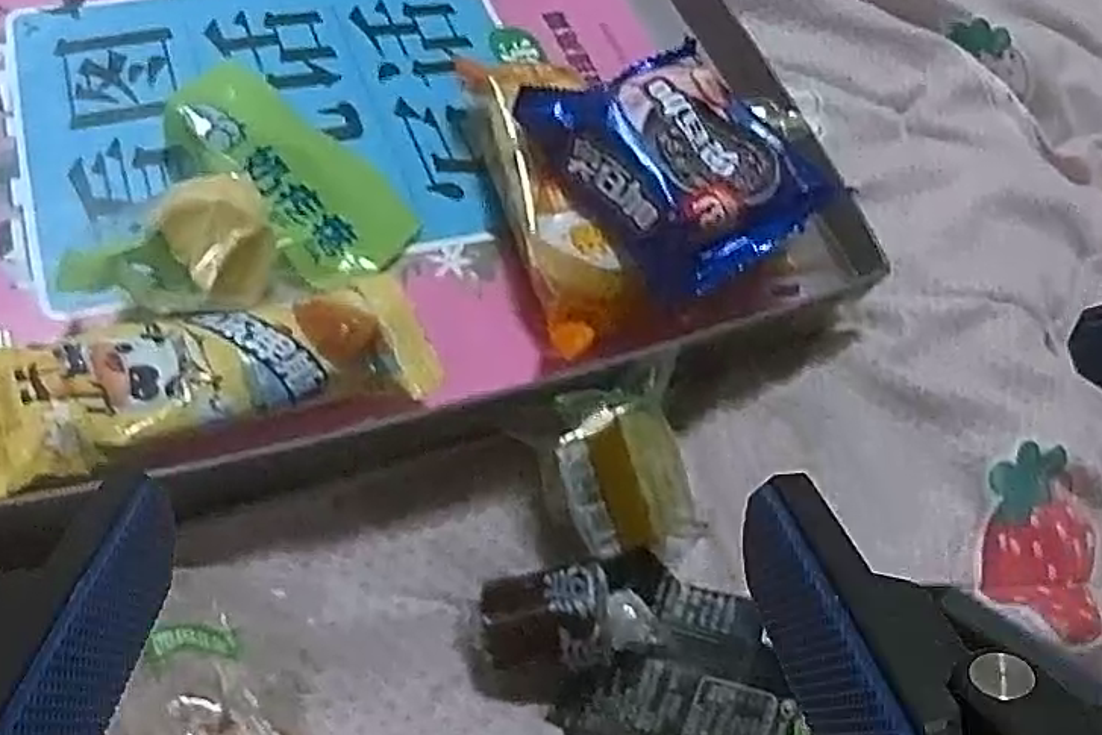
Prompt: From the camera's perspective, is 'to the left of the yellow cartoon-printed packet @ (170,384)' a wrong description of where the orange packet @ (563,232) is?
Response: yes

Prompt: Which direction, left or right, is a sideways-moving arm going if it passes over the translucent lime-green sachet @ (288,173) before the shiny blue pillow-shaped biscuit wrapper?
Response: right

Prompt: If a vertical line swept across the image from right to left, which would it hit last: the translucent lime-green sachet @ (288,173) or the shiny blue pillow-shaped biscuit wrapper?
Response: the translucent lime-green sachet

